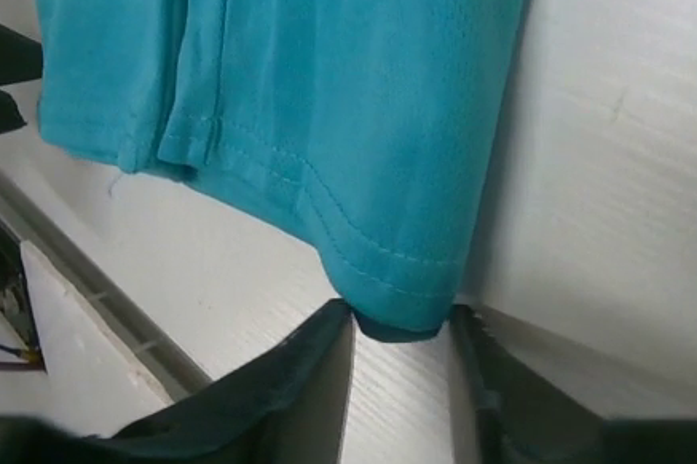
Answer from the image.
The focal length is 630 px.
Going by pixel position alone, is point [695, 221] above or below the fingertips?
Point [695, 221] appears above the fingertips in the frame.

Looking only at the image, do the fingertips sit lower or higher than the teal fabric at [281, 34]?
The fingertips are lower in the image.

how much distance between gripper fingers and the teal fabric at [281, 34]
It's 74 mm.

